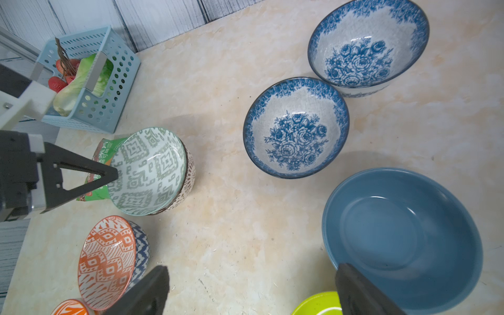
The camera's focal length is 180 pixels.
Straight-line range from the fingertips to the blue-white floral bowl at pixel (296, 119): 20.8 cm.
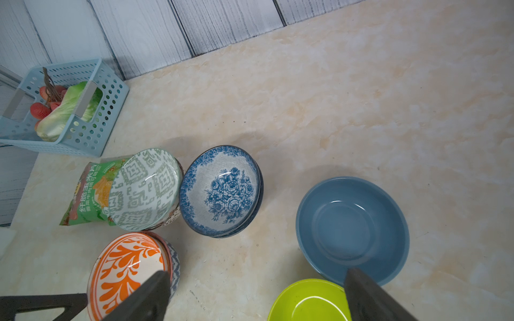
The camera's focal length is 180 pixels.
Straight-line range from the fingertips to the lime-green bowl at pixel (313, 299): 17.0 cm.
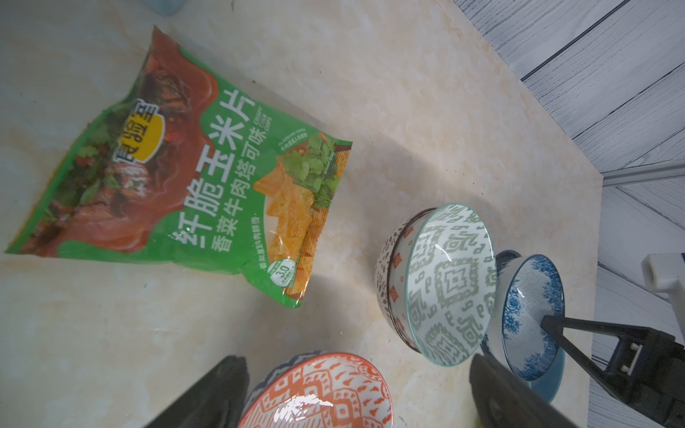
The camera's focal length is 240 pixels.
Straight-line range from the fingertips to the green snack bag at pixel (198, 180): 11.7 cm.
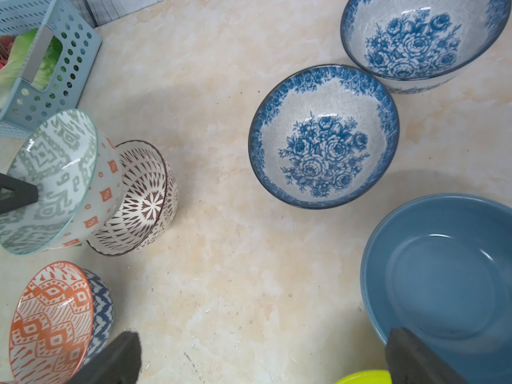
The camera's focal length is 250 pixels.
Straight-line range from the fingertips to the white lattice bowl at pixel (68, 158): 24.5 cm.
